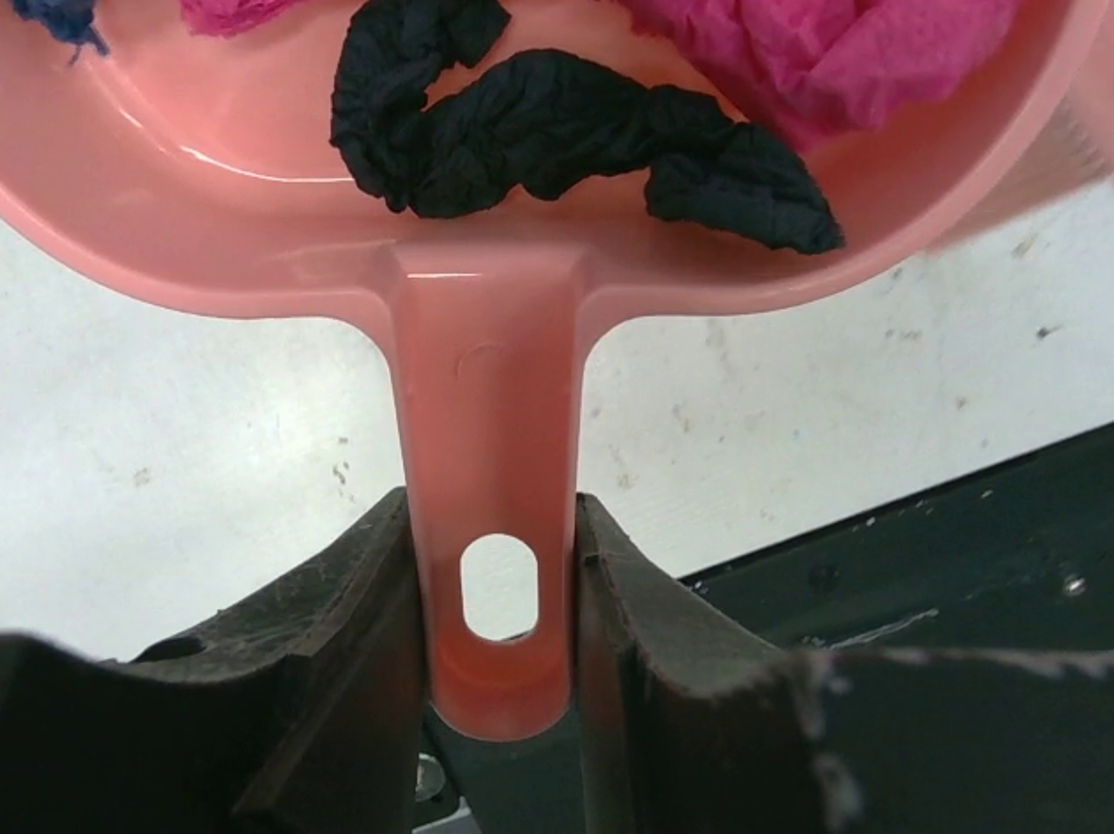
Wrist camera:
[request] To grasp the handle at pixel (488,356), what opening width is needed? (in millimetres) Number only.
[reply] 24
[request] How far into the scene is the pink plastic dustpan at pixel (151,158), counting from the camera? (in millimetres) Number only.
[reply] 113
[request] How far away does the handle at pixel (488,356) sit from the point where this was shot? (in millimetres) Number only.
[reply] 103
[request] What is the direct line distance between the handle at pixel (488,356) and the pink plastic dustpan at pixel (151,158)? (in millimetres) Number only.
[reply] 60
